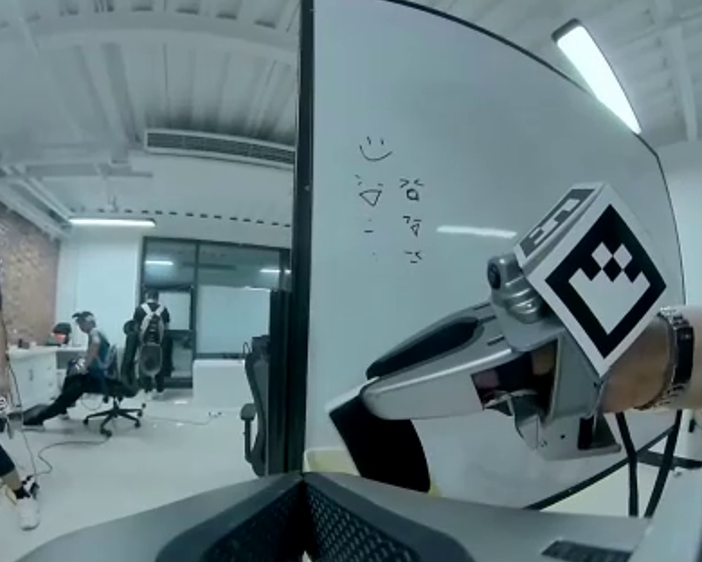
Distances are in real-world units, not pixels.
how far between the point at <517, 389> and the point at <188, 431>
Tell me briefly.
Best guess: 10.2 feet.
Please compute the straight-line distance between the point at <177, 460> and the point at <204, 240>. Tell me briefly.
Roughly 9.9 feet in a straight line.
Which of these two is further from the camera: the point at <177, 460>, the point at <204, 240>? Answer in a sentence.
The point at <204, 240> lies farther out.
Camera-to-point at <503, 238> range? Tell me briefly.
1.2 feet, roughly.
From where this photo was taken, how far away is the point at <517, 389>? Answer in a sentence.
It's roughly 0.4 feet from the lens.
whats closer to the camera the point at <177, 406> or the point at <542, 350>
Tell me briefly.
Going with the point at <542, 350>.
